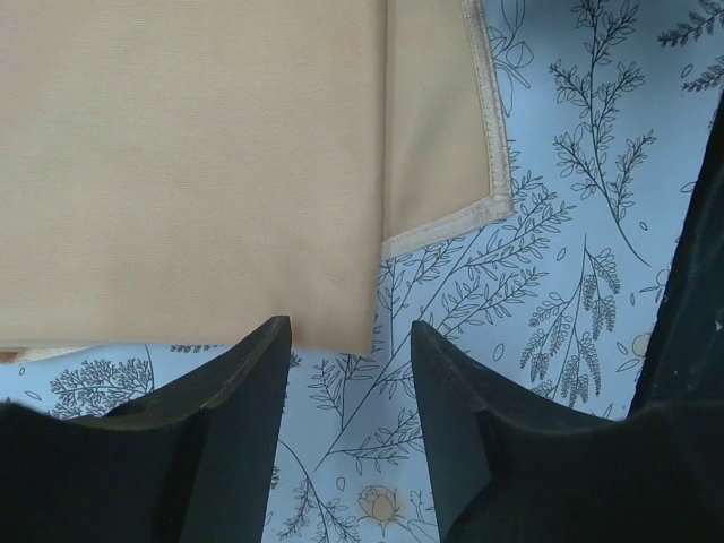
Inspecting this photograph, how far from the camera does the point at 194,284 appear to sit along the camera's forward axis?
172 mm

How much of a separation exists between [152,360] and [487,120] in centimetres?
16.7

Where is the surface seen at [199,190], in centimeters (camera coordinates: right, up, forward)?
(-5.8, 3.2, 16.6)

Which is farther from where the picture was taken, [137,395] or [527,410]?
[137,395]

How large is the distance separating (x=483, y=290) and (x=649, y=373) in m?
0.083

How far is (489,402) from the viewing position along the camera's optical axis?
0.079m

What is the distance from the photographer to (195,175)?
0.165 meters

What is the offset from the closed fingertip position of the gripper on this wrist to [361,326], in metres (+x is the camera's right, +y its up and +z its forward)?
(0.005, -0.001, 0.020)

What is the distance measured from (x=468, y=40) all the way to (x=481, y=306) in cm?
10.1

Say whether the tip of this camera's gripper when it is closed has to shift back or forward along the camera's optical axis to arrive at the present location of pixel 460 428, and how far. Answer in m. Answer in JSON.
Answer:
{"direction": "back", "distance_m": 0.068}

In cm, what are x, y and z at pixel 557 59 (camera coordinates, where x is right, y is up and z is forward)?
(7.5, 8.0, 16.2)

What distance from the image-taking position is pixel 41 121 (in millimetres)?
163

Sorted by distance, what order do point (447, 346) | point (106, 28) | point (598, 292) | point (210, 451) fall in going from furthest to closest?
point (598, 292) > point (106, 28) > point (447, 346) > point (210, 451)

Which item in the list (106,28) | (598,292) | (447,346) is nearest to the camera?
(447,346)

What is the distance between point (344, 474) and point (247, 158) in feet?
0.463

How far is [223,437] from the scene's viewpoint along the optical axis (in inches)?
3.01

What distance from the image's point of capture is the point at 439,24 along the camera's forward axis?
16.0cm

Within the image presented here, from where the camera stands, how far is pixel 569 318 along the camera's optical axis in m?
0.182

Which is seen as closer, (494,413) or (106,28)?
(494,413)

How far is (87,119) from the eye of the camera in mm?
163

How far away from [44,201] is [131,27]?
0.239ft

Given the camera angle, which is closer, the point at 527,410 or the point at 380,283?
the point at 527,410

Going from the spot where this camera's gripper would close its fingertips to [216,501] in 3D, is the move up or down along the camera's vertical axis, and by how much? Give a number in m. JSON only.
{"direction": "down", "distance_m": 0.020}

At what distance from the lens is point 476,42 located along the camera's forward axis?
0.161 meters

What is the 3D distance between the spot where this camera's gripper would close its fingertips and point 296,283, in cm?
3.2

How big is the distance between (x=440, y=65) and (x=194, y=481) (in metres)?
0.156

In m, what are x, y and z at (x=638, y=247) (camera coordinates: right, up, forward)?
(0.114, 0.011, 0.176)
